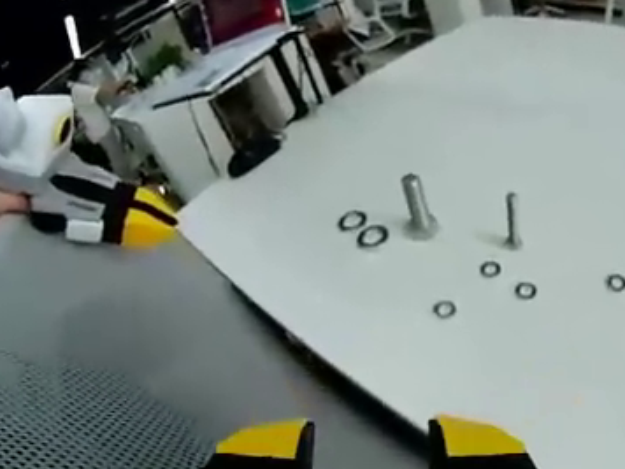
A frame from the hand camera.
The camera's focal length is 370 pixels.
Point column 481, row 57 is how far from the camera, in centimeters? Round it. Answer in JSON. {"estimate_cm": 73}
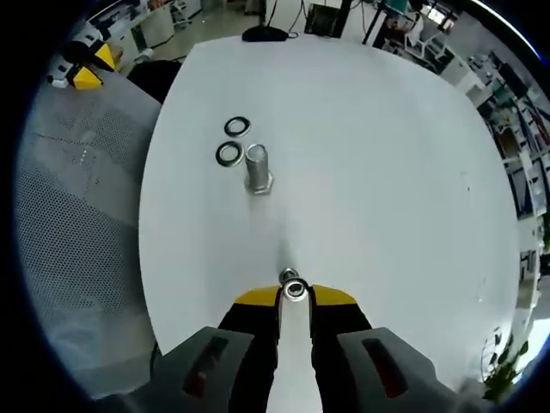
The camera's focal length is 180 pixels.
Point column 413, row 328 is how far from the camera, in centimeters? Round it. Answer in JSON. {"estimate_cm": 17}
